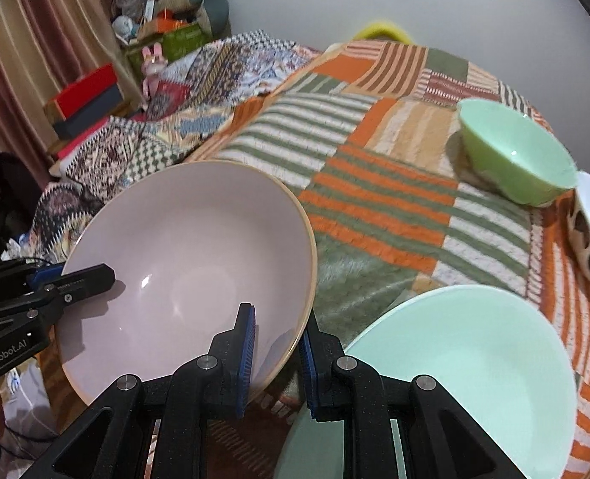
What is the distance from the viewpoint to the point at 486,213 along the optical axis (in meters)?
0.169

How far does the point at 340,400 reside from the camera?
0.064 metres

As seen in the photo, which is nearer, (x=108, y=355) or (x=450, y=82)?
(x=108, y=355)

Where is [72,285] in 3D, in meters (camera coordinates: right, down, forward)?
(-0.126, 0.025, 0.108)

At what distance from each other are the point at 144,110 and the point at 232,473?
1002 mm

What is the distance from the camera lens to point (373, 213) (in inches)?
7.50

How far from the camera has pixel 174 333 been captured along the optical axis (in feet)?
0.480

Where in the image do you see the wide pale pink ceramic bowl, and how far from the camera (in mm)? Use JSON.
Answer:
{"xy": [191, 261], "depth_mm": 168}

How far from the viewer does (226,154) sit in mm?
256

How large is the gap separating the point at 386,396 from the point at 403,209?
5.96 inches

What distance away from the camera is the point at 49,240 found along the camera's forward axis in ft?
1.191

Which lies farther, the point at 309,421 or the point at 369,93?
the point at 369,93

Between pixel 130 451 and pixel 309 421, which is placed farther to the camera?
pixel 309 421

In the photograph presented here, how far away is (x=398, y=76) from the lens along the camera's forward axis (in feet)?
1.600

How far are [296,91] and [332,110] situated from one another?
8.54 inches

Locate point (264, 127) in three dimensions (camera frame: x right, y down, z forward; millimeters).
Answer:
(-32, -124, 273)

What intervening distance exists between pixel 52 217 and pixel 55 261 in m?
0.096

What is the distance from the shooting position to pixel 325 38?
1.133 m
